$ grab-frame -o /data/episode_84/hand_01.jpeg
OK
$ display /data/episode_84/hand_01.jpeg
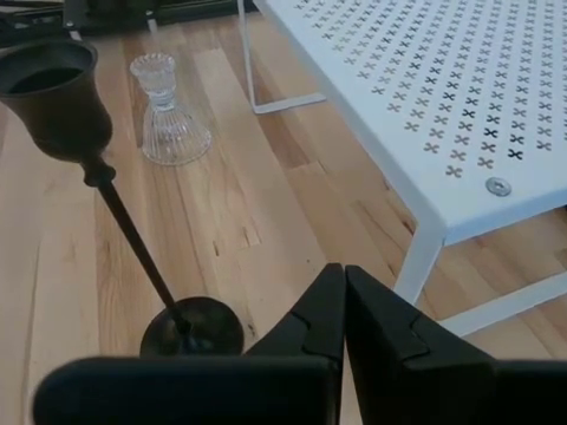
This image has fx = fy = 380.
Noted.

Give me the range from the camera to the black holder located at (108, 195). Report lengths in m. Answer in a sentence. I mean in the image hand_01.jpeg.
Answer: It's 0.15 m away.
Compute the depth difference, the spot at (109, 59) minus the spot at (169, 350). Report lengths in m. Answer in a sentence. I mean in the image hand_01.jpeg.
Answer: It's 0.28 m deeper.
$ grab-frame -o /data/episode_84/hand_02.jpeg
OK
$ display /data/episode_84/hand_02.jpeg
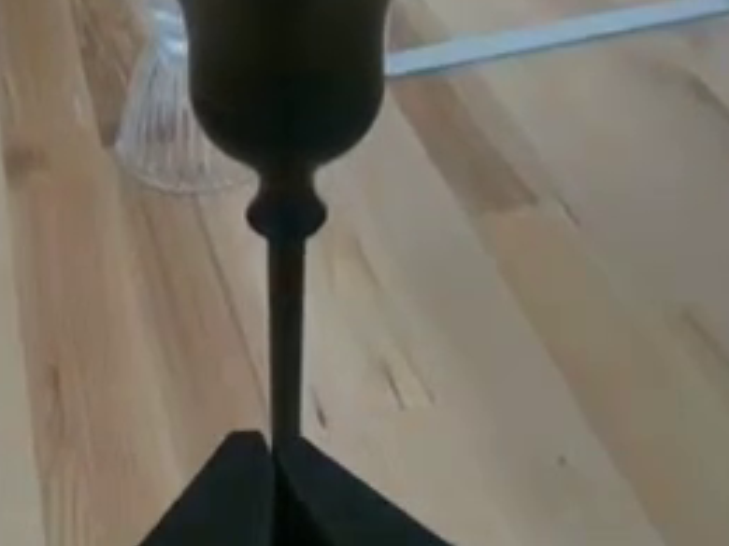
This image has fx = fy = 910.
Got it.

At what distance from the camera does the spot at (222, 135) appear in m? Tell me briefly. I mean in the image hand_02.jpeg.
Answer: Estimated at 0.11 m.
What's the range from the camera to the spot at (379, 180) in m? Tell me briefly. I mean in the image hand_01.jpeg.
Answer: Approximately 0.36 m.
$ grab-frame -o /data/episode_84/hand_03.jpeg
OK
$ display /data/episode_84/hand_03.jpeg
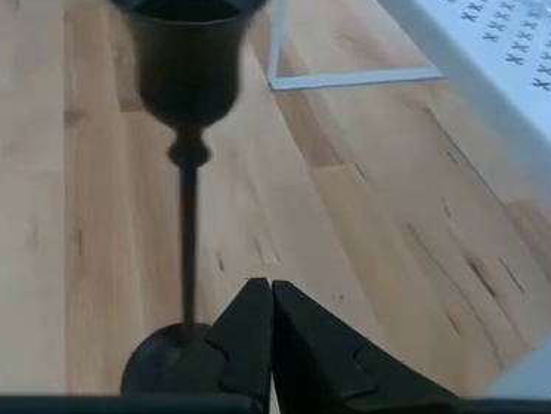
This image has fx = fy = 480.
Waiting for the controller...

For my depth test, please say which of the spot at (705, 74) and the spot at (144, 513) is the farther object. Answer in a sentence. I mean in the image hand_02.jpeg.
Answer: The spot at (705, 74) is the more distant one.
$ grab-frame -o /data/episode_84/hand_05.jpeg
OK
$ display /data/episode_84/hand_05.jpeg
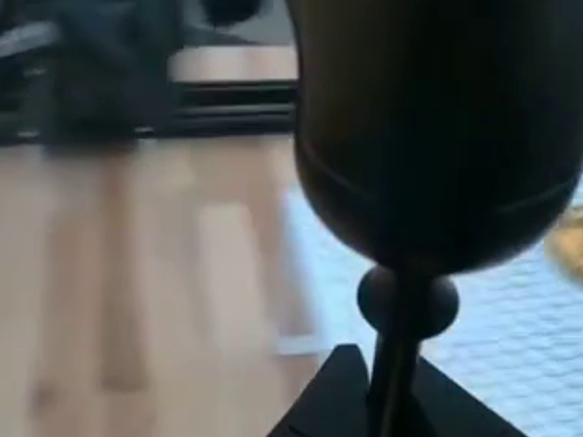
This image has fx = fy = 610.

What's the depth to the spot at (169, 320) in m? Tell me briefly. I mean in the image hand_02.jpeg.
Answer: Somewhere near 0.32 m.
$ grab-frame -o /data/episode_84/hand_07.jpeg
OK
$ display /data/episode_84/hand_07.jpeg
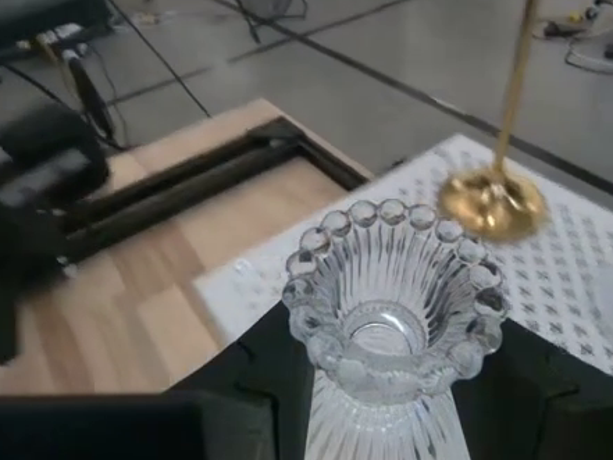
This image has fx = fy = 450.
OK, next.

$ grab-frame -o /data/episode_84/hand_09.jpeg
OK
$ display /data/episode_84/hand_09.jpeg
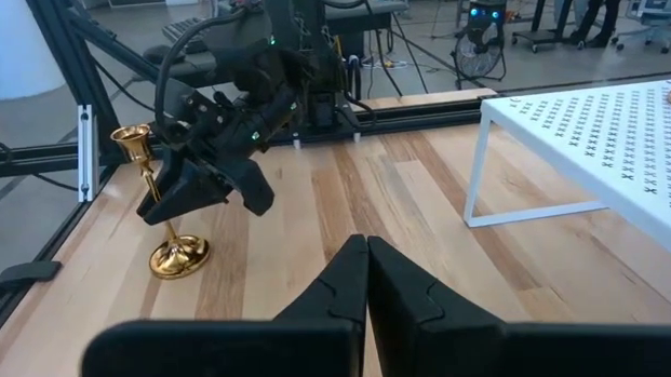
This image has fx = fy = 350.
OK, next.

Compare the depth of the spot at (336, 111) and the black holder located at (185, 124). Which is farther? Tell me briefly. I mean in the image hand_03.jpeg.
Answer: Probably the spot at (336, 111).
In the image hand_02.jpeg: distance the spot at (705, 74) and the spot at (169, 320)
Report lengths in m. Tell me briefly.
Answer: About 0.26 m apart.
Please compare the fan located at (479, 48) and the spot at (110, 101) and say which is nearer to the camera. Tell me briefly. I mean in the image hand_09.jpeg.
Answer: The spot at (110, 101).
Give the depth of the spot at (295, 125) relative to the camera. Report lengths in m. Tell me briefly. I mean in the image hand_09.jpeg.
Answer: 0.62 m.
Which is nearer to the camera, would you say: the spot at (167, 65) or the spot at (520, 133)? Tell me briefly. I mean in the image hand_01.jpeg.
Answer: Going with the spot at (520, 133).
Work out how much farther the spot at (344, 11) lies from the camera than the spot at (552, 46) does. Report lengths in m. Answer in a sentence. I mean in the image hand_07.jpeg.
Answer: The gap is 0.74 m.
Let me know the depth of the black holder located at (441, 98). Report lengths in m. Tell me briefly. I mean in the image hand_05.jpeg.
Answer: 0.06 m.
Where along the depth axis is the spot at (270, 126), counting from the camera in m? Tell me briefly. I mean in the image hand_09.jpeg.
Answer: Somewhere near 0.36 m.
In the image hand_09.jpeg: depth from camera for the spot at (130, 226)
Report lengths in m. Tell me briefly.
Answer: Looks like 0.45 m.
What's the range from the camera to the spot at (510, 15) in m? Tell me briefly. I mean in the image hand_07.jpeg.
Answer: Approximately 2.84 m.
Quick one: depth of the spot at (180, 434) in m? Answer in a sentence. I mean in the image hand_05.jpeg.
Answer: That's 0.40 m.
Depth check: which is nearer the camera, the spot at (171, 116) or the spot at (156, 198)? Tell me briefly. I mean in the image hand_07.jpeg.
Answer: the spot at (156, 198)
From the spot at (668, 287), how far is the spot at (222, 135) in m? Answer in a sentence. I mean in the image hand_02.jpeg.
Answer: It's about 0.27 m.
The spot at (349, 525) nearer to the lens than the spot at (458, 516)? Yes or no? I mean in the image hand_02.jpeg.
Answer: yes
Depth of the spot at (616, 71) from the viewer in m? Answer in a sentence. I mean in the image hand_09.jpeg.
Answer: Its depth is about 3.22 m.
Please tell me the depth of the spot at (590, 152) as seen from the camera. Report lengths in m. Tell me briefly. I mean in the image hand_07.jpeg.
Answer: About 1.77 m from the camera.
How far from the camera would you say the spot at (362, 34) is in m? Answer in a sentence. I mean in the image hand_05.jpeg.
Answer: I'd estimate 0.06 m.
